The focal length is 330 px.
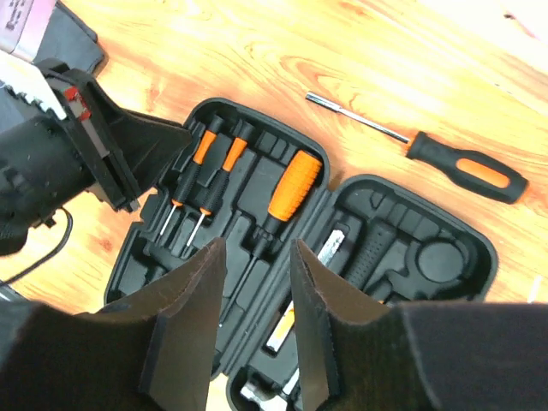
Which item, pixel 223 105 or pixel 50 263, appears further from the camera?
pixel 50 263

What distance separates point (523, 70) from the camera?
0.786 feet

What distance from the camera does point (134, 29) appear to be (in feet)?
1.152

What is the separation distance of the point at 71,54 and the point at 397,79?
0.339 m

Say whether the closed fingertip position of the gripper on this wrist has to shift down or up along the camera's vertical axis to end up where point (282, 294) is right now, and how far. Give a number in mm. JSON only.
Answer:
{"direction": "down", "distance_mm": 61}

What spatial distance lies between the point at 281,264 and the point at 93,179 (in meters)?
0.163

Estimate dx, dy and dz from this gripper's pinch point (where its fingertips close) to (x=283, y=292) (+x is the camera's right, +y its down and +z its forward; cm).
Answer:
(1.7, 5.9, 14.6)

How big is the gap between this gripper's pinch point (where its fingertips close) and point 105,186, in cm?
13.6

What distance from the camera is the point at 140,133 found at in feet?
0.845

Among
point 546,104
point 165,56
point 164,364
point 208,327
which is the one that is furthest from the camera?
point 165,56

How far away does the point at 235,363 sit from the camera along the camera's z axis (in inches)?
12.16

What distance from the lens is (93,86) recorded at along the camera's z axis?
206 mm

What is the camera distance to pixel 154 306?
0.076m

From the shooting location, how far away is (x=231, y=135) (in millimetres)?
308

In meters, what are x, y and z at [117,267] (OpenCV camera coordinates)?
(-0.152, 0.063, 0.327)

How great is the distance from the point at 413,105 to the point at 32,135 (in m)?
0.292

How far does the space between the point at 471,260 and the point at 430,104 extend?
13.8 centimetres

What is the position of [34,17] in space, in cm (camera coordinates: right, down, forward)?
(-12.6, -9.9, 17.5)

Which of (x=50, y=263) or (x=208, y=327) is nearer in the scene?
(x=208, y=327)

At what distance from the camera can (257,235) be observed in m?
0.310

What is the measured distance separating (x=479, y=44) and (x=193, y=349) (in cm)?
28.4

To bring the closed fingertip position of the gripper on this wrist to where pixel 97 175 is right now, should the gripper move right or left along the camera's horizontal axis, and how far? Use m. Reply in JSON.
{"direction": "left", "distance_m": 0.109}

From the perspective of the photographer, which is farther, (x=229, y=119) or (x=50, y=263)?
(x=50, y=263)

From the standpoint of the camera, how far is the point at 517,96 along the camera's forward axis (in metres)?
0.272

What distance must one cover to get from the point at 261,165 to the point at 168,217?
10.4 cm

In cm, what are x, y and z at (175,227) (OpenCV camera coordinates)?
(-9.3, 2.3, 32.4)

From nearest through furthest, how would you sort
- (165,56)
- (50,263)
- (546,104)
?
1. (546,104)
2. (165,56)
3. (50,263)
